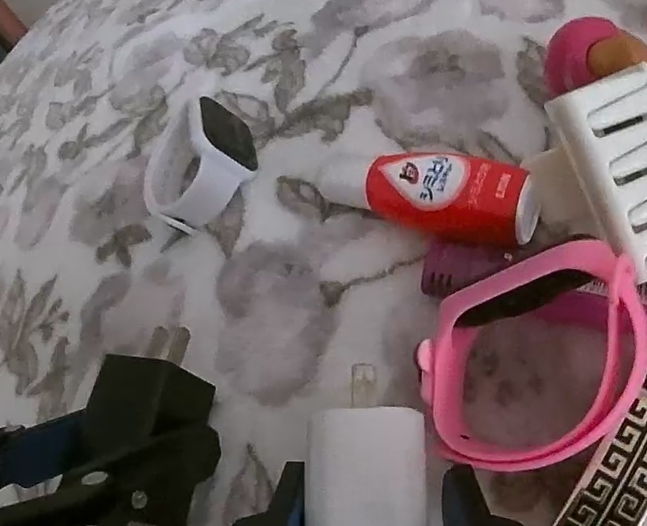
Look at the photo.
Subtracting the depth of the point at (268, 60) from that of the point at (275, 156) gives -1.7 inches.
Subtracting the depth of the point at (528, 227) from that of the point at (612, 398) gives -1.4 inches.
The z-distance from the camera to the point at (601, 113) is 4.0 inches.
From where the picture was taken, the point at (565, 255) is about 4.1 inches away.
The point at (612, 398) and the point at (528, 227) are 2.2 inches apart.
